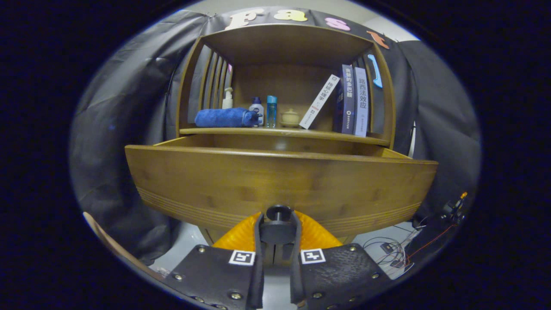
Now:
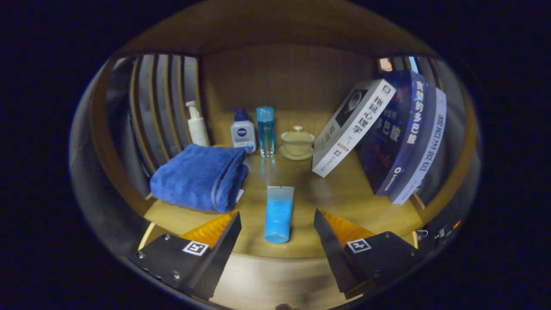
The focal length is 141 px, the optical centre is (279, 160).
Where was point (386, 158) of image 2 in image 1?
[341, 111]
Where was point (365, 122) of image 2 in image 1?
[324, 94]
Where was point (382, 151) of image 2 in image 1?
[339, 109]
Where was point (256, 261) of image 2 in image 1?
[264, 132]
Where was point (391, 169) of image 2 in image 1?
[343, 113]
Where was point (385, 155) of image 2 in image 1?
[340, 110]
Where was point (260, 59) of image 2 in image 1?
[271, 73]
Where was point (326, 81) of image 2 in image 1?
[308, 86]
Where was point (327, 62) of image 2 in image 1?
[309, 75]
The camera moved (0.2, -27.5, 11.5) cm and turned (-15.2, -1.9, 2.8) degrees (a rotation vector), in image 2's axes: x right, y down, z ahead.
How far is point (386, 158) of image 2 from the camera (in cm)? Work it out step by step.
Match in image 1: (341, 111)
Lens distortion: too large to triangulate
Depth: about 20.1 cm
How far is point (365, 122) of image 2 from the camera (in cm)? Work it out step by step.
Match in image 1: (324, 94)
Lens distortion: too large to triangulate
Depth: about 19.6 cm
